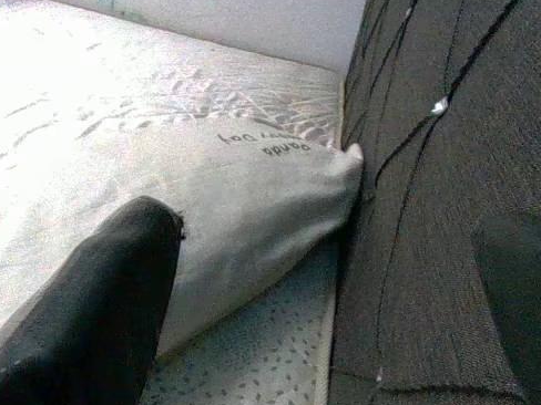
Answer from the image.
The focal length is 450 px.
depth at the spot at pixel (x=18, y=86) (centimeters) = 97
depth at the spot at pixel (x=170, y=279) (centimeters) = 9
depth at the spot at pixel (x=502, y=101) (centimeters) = 24
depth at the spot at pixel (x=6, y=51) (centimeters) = 109
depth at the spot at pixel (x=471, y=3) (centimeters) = 34
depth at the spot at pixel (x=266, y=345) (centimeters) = 54
